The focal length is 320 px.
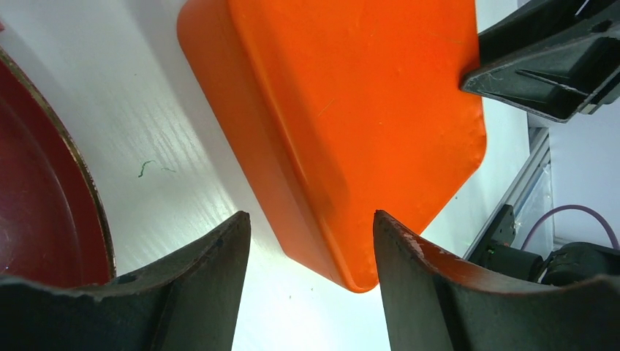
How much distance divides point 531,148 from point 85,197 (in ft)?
2.073

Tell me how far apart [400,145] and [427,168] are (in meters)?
0.035

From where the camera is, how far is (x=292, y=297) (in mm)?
234

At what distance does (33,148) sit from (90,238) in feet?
0.140

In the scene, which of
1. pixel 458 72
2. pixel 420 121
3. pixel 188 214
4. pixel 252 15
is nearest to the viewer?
pixel 252 15

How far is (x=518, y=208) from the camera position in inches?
20.11

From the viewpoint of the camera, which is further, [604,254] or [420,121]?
[604,254]

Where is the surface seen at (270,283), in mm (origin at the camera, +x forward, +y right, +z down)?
(220, -31, 74)

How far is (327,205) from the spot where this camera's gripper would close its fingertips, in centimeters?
1.4

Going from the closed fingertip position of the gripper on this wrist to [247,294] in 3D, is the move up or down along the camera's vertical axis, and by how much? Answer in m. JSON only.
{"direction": "down", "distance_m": 0.059}

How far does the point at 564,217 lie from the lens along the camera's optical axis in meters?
0.663

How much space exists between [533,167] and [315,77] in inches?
21.92

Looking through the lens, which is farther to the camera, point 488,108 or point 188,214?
point 488,108

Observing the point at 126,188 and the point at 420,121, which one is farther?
the point at 420,121

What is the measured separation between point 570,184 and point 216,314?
746 millimetres

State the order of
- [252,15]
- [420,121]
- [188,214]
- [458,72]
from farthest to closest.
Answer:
[458,72]
[420,121]
[188,214]
[252,15]

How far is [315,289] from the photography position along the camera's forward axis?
24.8 centimetres

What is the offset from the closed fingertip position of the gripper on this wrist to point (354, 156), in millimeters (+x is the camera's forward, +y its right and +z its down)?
(19, 23, -29)

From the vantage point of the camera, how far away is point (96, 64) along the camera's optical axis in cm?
14.2

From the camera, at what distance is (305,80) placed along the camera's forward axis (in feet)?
0.461

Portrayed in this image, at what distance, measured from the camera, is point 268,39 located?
0.126 m

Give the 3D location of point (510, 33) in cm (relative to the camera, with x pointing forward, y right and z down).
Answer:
(23.5, 14.7, -10.8)

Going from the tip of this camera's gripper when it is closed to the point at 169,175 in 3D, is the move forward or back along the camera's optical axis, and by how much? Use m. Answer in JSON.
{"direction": "forward", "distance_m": 0.019}

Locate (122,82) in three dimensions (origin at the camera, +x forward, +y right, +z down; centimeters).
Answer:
(14.9, -9.2, -4.5)

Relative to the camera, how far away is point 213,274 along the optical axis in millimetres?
92

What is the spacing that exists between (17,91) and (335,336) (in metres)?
0.263

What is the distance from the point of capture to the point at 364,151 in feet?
0.564
